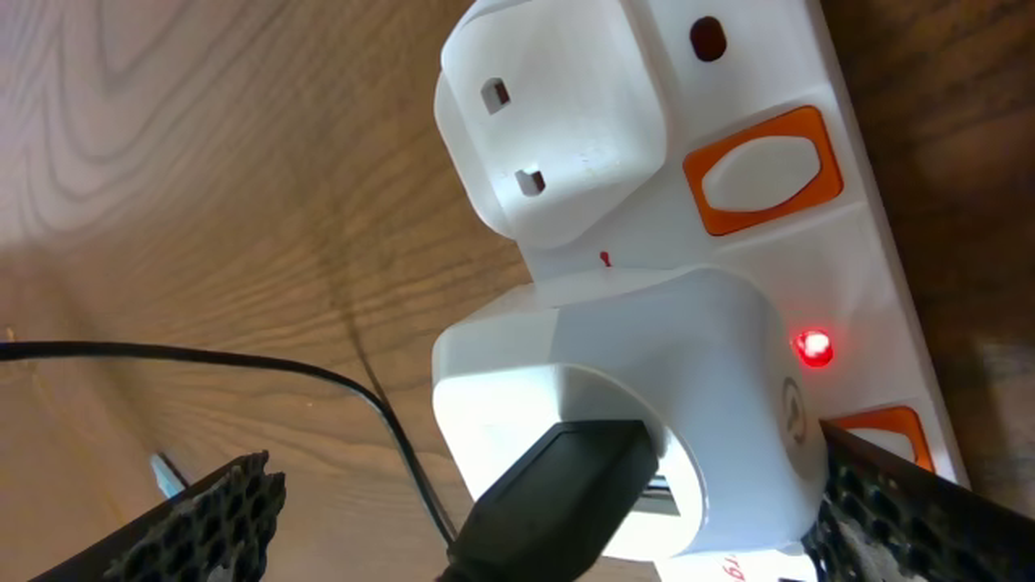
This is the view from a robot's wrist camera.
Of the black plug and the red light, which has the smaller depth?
the black plug
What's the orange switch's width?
15 mm
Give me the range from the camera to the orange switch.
84 mm
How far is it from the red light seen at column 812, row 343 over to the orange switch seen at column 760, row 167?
32 mm
